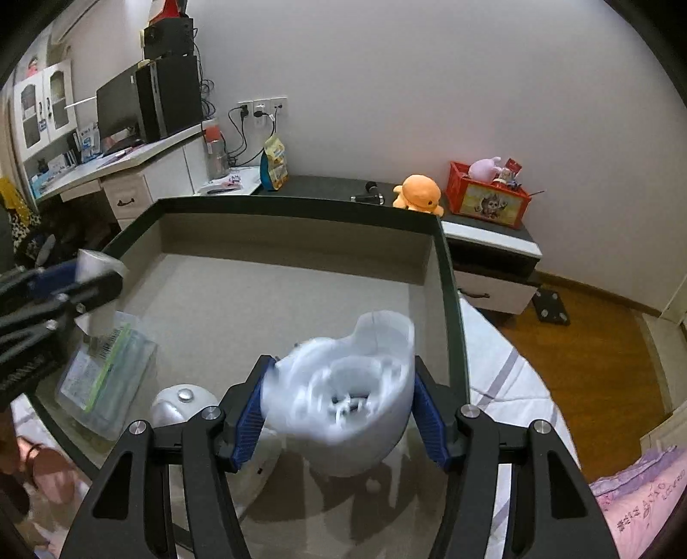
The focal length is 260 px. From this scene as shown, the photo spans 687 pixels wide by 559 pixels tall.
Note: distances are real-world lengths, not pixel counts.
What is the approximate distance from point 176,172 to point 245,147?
375mm

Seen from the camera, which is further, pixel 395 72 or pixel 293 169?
pixel 293 169

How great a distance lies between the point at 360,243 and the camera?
214mm

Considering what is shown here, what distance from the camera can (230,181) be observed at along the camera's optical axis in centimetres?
100.4

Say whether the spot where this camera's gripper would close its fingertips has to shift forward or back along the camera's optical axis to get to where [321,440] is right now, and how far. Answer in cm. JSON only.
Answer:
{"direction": "back", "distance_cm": 4.7}

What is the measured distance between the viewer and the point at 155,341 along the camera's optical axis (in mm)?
167

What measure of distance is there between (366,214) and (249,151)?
116.5 cm

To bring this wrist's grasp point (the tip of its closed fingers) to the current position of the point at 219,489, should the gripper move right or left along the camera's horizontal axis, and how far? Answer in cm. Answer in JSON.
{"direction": "left", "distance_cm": 2.9}

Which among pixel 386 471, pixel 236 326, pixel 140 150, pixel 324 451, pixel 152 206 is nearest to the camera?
pixel 324 451

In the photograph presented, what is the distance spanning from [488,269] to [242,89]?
4.234 feet

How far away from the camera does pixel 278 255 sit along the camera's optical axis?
22.9cm

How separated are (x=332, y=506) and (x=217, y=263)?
0.22 meters

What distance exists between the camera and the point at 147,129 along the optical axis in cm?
70.7

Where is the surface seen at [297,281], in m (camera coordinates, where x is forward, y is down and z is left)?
(0.214, -0.011, 0.033)

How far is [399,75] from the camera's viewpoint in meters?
0.75

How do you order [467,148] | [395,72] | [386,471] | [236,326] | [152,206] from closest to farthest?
[386,471], [236,326], [152,206], [395,72], [467,148]

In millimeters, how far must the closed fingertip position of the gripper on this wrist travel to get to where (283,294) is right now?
94

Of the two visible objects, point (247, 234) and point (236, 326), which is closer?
point (236, 326)

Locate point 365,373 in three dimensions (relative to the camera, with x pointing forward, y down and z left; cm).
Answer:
(10.4, 3.2, -1.1)

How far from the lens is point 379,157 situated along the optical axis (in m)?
1.03

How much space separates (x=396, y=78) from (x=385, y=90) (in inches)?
2.76

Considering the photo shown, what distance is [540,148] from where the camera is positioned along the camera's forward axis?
0.78 metres

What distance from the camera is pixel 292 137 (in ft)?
3.35

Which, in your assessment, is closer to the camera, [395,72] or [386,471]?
[386,471]

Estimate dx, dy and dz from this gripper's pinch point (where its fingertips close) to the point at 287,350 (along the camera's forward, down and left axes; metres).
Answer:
(0.040, 0.000, 0.035)

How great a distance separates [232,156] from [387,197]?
79.3cm

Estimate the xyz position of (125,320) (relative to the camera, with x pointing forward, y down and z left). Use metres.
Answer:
(0.143, 0.018, 0.151)
